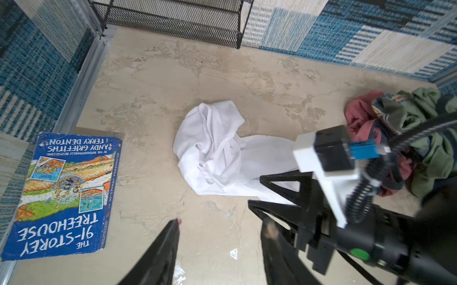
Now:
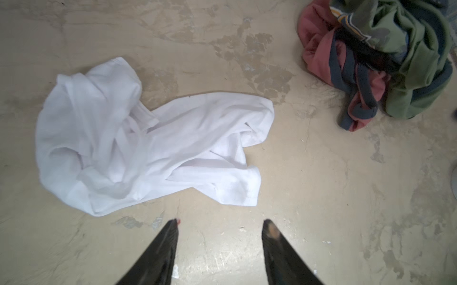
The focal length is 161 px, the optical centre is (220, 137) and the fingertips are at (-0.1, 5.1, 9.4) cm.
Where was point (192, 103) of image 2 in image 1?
[267, 140]
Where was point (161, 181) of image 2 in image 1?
[241, 184]
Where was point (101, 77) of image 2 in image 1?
[222, 110]
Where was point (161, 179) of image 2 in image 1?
[242, 183]
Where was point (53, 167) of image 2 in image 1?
[189, 153]
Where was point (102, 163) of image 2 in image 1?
[214, 161]
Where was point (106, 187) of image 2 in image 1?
[214, 176]
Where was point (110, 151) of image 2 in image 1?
[219, 155]
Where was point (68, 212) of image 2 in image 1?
[178, 184]
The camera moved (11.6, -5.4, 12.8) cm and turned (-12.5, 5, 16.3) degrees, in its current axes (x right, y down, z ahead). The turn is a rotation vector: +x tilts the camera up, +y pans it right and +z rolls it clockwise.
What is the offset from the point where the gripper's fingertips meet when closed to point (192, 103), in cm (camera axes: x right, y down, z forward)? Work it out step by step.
In image 1: (267, 140)
Lens distortion: small
Corrected for the turn = (267, 140) rotated by (12.5, -5, -16.3) degrees = (247, 94)
Shift in x = 247 - 192 = 55 px
Pixels from centre = 247 - 220 = 27 px
Depth = (focal length * move right - pixels from centre * move ahead) / shift = (161 * 11.6 - 27 * 12.8) / 55 = (1867.6 - 345.6) / 55 = 1522 / 55 = 27.7 cm
Right of the camera ~ -4.7 cm
Down from the camera ~ -5.5 cm
Offset = (right, down, depth) - fingertips = (-4.7, -5.5, 27.7) - (-0.1, 5.1, 9.4) = (-4.6, -10.6, 18.3) cm
Between the fingers? no
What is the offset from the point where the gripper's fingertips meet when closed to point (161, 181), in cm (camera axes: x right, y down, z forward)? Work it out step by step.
In image 1: (241, 184)
Lens distortion: small
Corrected for the turn = (241, 184) rotated by (12.5, -5, -16.3) degrees = (233, 142)
Shift in x = 233 - 161 = 72 px
Pixels from centre = 233 - 220 = 13 px
Depth = (focal length * move right - pixels from centre * move ahead) / shift = (161 * 11.6 - 13 * 12.8) / 72 = (1867.6 - 166.4) / 72 = 1701.2 / 72 = 23.6 cm
Right of the camera ~ -8.6 cm
Down from the camera ~ 6.0 cm
Offset = (right, down, depth) - fingertips = (-8.6, 6.0, 23.6) - (-0.1, 5.1, 9.4) = (-8.5, 0.9, 14.2) cm
Between the fingers? no
